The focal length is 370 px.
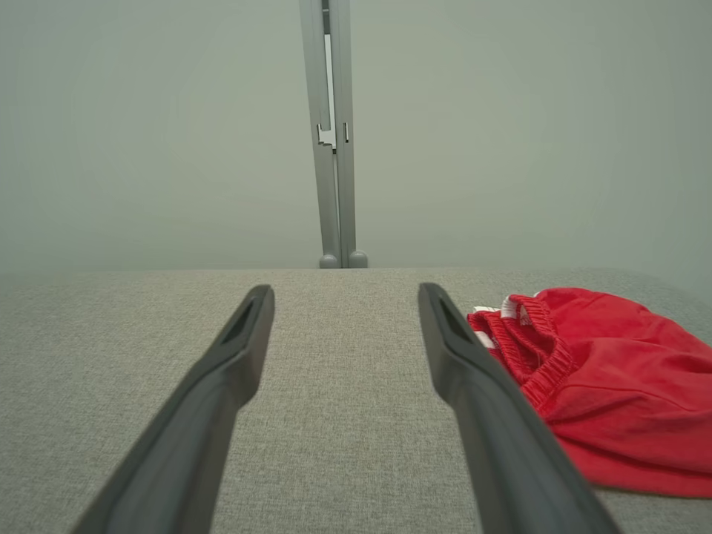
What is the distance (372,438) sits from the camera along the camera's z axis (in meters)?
0.225

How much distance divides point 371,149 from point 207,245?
35.9 cm

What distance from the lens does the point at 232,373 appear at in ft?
0.251

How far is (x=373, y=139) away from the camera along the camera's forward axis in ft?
2.009

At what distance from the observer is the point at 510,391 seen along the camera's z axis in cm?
7.4

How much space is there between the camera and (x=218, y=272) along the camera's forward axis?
1.416ft

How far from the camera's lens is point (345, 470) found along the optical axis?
20.7 centimetres

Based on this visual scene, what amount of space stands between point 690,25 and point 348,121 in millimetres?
508

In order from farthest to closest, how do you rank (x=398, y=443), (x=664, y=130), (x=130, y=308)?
1. (x=664, y=130)
2. (x=130, y=308)
3. (x=398, y=443)

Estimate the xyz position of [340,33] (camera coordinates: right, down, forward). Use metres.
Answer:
(-0.023, -0.352, 0.541)

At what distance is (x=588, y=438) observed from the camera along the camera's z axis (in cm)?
21.1

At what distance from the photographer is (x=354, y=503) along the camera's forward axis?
19.2 cm

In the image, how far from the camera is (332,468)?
8.18 inches

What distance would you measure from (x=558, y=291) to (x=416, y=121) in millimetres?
403

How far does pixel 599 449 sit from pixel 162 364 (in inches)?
11.83

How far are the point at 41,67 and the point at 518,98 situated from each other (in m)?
0.762

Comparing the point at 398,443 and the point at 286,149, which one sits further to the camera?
the point at 286,149

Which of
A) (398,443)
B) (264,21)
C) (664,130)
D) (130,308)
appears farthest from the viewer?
(664,130)

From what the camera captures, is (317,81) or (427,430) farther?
(317,81)

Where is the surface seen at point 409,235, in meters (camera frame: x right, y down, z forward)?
(0.102, -0.060, 0.696)

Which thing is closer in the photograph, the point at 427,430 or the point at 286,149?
the point at 427,430

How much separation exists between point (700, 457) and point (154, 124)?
2.406 feet

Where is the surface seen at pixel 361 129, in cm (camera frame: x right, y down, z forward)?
(0.9, -22.9, 60.5)
